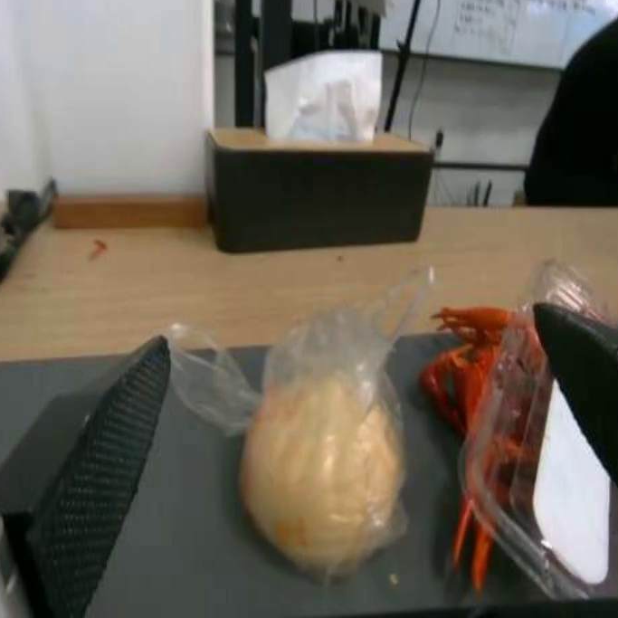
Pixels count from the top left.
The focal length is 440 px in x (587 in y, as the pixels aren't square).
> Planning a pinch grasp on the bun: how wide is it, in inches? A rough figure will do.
3 inches
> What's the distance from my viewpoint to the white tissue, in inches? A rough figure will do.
18 inches
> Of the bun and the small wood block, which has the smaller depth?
The bun
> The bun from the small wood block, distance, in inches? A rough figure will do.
14 inches
